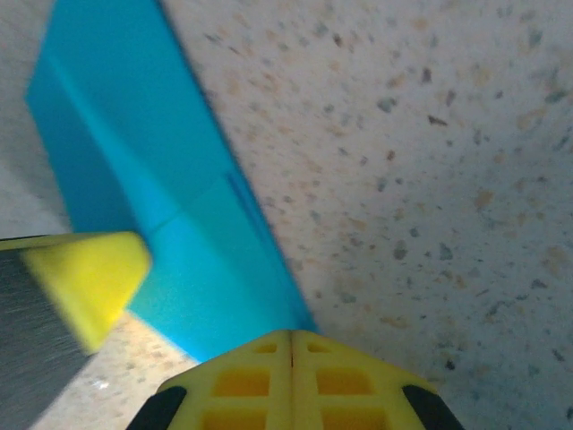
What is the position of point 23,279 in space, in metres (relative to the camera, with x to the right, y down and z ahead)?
(-0.069, 0.016, 0.090)

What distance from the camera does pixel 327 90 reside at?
0.292ft

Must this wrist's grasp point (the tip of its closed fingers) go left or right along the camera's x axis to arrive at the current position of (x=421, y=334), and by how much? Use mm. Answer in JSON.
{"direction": "right", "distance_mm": 30}

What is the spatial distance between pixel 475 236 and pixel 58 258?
105mm

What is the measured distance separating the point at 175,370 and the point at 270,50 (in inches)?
4.53

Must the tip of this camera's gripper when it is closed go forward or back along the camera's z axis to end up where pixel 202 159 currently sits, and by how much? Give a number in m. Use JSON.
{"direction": "forward", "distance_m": 0.018}

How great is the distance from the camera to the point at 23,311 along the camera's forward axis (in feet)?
0.29

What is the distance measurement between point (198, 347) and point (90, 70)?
0.384 ft

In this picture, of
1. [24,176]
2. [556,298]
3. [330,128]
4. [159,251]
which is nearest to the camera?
[556,298]

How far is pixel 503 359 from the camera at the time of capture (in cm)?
7.3

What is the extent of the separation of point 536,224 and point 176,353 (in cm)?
11.9

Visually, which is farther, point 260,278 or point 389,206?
point 260,278

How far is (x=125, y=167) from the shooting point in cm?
13.3

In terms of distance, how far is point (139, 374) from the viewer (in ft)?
0.47

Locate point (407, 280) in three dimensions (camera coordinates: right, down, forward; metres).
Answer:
(0.028, 0.015, 0.082)

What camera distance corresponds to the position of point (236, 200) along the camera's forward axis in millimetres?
106

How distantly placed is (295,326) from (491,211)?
0.189ft

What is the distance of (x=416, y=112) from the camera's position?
78 mm

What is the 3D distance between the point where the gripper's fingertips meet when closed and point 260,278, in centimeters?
2.2

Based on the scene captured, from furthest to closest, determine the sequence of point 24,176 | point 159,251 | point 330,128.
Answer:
point 24,176 > point 159,251 > point 330,128

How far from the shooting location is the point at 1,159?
0.20 meters

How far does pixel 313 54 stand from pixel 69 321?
9.8 centimetres

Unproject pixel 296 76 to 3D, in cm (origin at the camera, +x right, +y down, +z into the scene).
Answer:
(0.2, -3.8, 9.3)

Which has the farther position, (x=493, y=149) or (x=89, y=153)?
(x=89, y=153)

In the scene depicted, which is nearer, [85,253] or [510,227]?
[510,227]

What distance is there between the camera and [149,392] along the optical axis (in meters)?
0.14

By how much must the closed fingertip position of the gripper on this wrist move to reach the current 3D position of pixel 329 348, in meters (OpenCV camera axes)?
(0.008, -0.005, -0.013)
